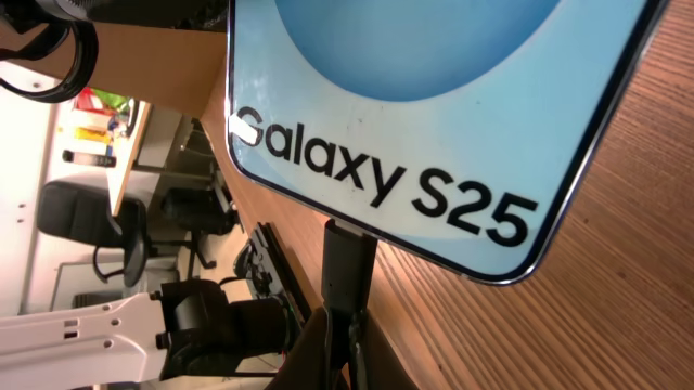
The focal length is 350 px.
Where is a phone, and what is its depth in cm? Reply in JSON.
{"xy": [423, 108], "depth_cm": 5.7}
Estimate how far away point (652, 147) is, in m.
0.205
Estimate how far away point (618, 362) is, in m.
0.207
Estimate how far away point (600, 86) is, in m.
0.045
